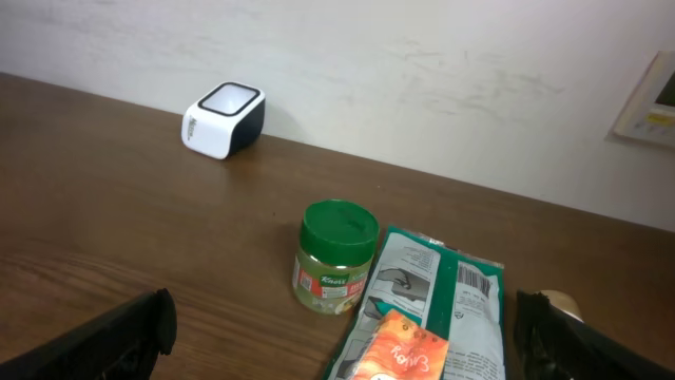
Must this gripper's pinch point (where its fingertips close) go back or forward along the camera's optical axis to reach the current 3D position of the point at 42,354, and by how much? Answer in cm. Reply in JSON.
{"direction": "back", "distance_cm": 3.4}

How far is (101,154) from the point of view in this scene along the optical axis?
1.569ft

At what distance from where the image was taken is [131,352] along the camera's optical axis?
0.249 ft

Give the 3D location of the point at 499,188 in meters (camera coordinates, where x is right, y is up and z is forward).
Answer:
(0.295, 0.000, 0.610)

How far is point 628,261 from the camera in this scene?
0.479m

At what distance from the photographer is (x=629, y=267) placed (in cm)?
46.3

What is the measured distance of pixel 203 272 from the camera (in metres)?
0.323

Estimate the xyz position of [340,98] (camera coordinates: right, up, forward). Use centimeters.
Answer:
(1.0, 15.5, 58.9)

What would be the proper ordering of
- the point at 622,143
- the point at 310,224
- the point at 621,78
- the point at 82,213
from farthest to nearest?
the point at 622,143 → the point at 621,78 → the point at 82,213 → the point at 310,224

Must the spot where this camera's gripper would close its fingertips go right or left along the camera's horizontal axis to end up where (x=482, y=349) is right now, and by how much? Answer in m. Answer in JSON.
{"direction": "right", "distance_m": 0.121}

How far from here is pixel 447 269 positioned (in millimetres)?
360

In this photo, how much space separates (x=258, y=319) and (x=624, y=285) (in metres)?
0.452

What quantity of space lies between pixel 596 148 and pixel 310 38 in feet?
1.623

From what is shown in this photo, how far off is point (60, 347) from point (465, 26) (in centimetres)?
57.2

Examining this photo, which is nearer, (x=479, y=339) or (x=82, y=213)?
(x=479, y=339)

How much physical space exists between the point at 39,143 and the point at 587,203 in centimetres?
86.8

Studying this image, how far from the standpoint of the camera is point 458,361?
10.40 inches

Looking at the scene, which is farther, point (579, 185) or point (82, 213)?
point (579, 185)

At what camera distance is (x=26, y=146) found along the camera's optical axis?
463 mm

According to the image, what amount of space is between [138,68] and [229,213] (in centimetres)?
41.4

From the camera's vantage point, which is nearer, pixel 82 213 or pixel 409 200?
pixel 82 213

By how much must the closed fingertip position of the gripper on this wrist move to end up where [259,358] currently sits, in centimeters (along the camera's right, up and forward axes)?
(-5.6, -9.4, 16.4)

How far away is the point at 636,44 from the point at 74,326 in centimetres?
72.3

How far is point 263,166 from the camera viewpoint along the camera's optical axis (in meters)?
0.531

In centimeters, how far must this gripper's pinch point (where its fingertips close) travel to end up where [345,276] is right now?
18.6

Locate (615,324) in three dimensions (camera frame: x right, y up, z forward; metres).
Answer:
(0.299, -0.145, 0.361)

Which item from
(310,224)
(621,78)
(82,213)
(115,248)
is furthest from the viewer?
(621,78)
